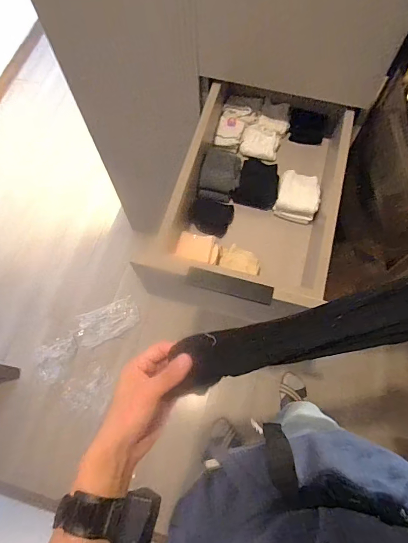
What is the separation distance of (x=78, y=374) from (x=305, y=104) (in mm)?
1228

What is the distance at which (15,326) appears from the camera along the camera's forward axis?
1557 millimetres

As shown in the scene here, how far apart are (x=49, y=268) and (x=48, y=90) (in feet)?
3.164

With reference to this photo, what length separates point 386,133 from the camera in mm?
756

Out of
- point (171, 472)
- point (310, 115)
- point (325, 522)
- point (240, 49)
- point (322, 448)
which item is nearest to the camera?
point (325, 522)

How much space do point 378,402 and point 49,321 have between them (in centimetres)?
136.5

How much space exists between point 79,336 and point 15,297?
0.397 m

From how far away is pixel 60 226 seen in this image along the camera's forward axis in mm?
1669

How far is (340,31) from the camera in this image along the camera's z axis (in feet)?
2.075

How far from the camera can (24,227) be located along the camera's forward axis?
1682mm

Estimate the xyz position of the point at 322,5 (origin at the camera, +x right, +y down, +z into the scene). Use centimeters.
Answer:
(20.6, -46.2, 61.8)

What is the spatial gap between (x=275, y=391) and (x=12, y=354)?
108.7cm

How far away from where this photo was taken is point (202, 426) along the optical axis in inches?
51.32

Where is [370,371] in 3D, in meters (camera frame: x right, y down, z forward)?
(0.617, 0.373, 1.330)

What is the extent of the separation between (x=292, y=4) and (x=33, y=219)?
1.445 m

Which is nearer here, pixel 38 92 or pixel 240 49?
pixel 240 49

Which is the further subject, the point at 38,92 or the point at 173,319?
the point at 38,92

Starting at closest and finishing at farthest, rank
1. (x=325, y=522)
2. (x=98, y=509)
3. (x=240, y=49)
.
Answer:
(x=325, y=522), (x=98, y=509), (x=240, y=49)

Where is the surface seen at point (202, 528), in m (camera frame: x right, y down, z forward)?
(-0.002, 0.294, 0.412)

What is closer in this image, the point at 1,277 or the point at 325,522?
the point at 325,522

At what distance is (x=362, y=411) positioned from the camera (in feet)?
4.370

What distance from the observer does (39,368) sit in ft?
4.716

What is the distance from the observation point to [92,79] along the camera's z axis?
0.921 m
